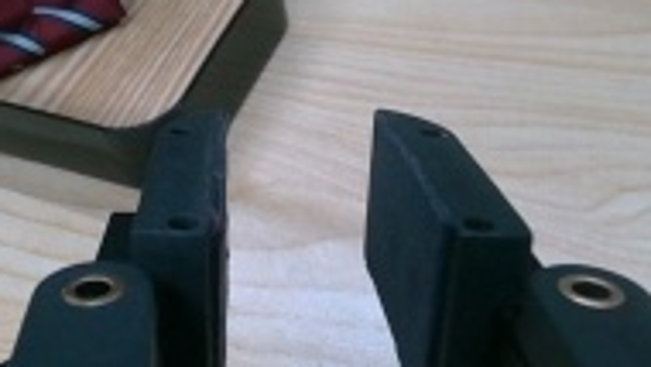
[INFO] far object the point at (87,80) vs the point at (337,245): point at (87,80)
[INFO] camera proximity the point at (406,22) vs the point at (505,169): point at (505,169)
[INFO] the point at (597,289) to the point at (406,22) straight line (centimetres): 20.2
